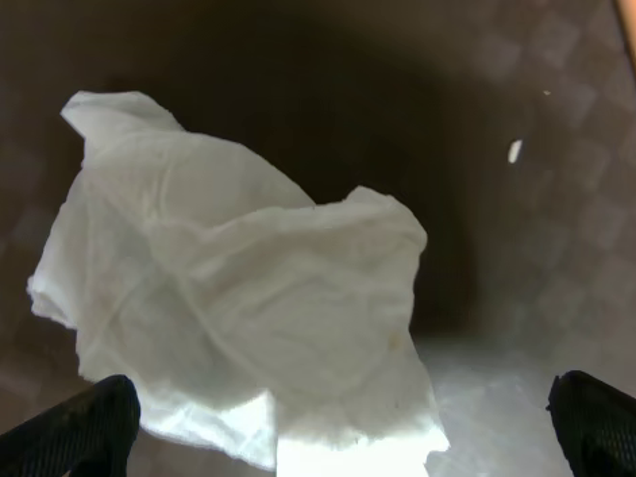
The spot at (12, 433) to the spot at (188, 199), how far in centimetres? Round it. The distance is about 5cm.
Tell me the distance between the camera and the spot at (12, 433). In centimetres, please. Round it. I'd estimate 7cm.
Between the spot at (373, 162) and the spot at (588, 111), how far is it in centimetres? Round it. Best guess: 6cm.
